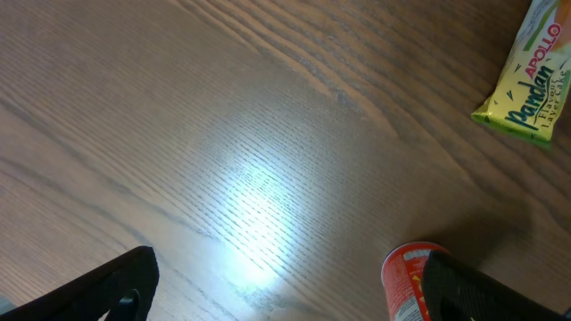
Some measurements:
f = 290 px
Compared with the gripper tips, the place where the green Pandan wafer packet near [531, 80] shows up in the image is higher.
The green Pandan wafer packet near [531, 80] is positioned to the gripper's right.
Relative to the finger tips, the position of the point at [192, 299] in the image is lower.
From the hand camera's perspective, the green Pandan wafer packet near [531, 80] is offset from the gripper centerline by 3.6 centimetres up.
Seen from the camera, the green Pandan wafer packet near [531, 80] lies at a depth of 19.3 centimetres.
